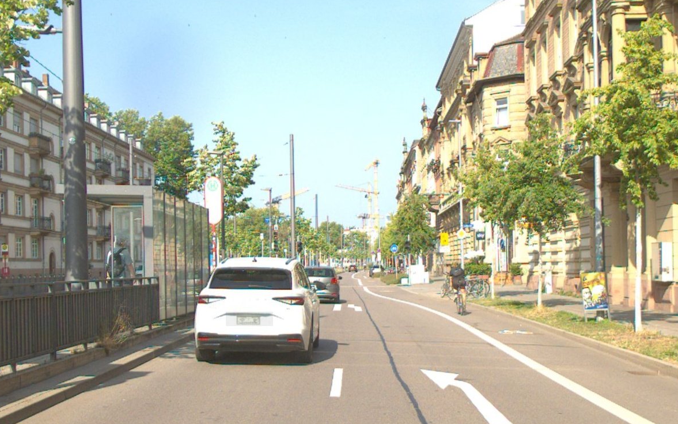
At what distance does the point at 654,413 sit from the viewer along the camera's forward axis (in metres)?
9.96

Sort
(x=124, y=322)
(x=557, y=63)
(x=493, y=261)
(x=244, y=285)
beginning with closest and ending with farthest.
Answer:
(x=244, y=285) → (x=124, y=322) → (x=557, y=63) → (x=493, y=261)

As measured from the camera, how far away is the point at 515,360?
609 inches

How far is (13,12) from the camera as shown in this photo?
1100 centimetres

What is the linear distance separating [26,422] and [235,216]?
22726 mm

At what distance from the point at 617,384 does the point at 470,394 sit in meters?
2.59

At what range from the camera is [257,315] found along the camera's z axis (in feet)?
43.1

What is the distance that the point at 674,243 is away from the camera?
25516 millimetres

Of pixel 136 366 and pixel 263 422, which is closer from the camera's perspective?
pixel 263 422

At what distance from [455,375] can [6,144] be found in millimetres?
64354

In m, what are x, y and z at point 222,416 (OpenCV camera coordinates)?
(-1.19, 1.98, 9.38)

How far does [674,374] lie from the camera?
45.7ft

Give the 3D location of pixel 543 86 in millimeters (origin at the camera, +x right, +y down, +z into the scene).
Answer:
(9378, -5470, 43236)

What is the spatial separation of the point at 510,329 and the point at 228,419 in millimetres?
14501

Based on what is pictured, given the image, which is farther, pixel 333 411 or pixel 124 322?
pixel 124 322

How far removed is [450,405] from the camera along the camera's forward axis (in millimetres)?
10249

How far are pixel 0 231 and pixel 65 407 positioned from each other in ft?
209

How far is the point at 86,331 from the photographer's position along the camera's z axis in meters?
13.2

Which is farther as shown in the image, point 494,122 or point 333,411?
point 494,122

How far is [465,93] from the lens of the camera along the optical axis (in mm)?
72786

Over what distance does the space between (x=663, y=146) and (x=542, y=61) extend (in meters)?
26.6

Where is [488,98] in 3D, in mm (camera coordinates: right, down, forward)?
(10192, -7387, 64159)

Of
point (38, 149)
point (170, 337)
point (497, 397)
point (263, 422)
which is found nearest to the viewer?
point (263, 422)
